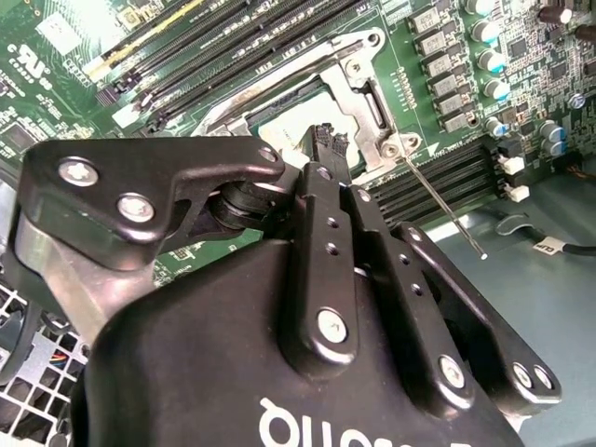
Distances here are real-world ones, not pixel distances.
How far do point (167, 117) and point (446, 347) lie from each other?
0.488 feet

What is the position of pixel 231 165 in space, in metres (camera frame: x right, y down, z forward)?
(-0.018, -0.016, 0.103)

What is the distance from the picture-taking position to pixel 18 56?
0.152 m

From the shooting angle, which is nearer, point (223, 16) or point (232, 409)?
point (232, 409)

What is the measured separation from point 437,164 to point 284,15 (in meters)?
0.106

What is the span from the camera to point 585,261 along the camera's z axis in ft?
0.563

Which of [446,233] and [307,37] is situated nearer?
[307,37]

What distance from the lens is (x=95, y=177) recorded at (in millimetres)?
72

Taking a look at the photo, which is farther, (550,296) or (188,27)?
(550,296)

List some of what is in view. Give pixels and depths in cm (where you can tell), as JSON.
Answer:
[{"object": "thin wire locking lever", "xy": [446, 206]}, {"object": "cover", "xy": [358, 88], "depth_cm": 17.0}]

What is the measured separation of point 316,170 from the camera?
0.131 metres

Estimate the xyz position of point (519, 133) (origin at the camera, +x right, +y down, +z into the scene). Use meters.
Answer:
(0.116, -0.046, 0.190)

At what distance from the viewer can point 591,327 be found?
0.152 metres

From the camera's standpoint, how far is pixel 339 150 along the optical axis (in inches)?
6.22

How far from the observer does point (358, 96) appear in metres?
0.167

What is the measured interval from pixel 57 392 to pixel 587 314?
0.284m

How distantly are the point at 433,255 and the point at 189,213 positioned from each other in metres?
0.077

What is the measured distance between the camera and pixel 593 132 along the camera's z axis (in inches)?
7.65
